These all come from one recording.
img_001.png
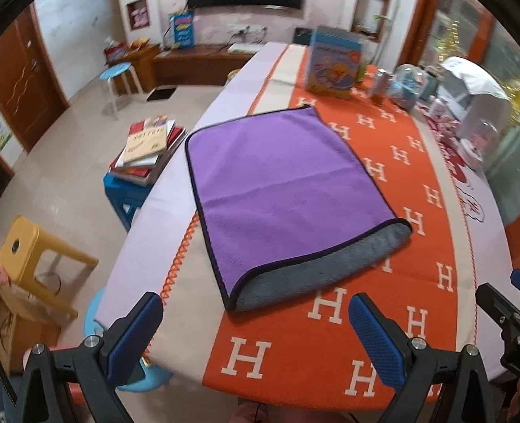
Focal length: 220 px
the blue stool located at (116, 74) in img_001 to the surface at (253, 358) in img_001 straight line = 84.0 inches.
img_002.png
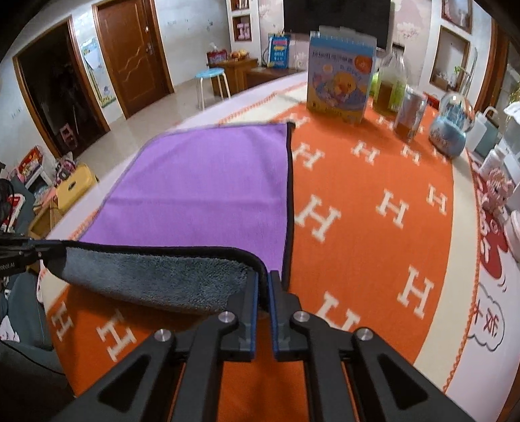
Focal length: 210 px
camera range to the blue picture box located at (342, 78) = 12.2 inches.
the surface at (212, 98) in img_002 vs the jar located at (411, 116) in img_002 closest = The jar located at (411, 116) in img_002.
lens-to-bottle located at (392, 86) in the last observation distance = 13.2 inches.
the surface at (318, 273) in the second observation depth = 7.5 inches.
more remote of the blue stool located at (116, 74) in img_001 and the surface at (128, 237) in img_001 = The blue stool located at (116, 74) in img_001.
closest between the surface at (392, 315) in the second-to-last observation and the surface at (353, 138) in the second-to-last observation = The surface at (392, 315) in the second-to-last observation.
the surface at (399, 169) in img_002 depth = 11.1 inches.
